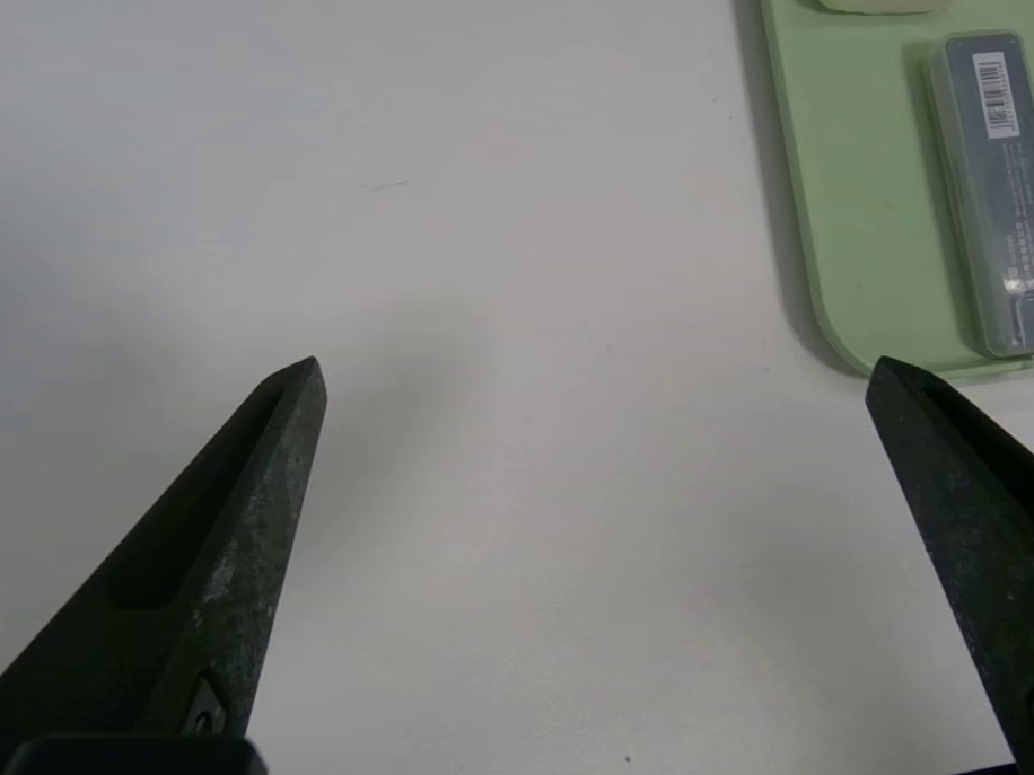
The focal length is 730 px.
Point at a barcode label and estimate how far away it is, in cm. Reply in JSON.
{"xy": [1002, 122], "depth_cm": 27.7}
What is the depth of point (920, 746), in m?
0.262
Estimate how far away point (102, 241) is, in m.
0.250
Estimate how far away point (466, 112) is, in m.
0.270
